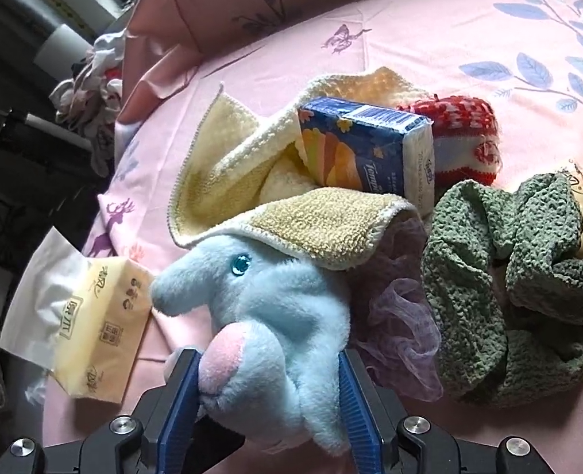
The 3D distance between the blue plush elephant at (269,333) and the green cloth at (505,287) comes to 97 millimeters.
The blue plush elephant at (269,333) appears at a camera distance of 108 millimeters.
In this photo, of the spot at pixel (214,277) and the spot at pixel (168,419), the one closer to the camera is the spot at pixel (168,419).
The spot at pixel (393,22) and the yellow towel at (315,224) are 291 millimeters apart.
